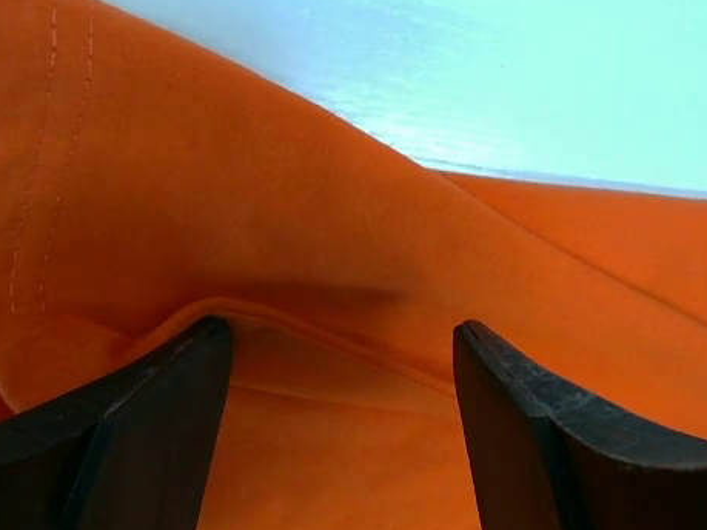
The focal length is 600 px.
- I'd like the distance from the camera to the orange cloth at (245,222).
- approx. 14.0 centimeters
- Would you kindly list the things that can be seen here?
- There is an orange piece of fabric with stitching, a pale shiny surface, and two dark gripper fingers.
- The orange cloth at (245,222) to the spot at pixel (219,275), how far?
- approx. 1.4 centimeters
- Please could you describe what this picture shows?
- A close-up view shows two dark gripper fingers over folded orange fabric, with a pale, shiny bluish surface visible at the top.
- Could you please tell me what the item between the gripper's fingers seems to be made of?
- Soft woven fabric
